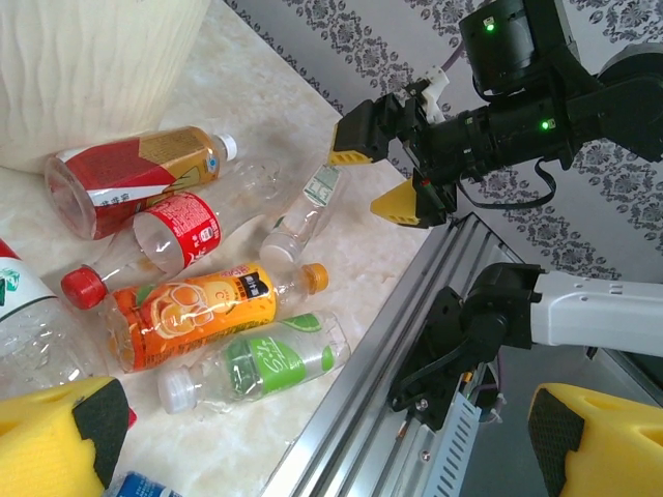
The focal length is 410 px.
### Would the orange-label bottle at pixel column 173, row 318 be too far for the gripper if its fingertips can move just 500 millimetres? Yes or no?
No.

### Does a 190 millimetres forward stroke of the gripper carry the fingertips past the red label at pixel column 190, row 217? Yes or no?
No.

### Hey, can you tell whether the gripper is left or right of the red label at pixel column 190, row 217 in this picture?
right

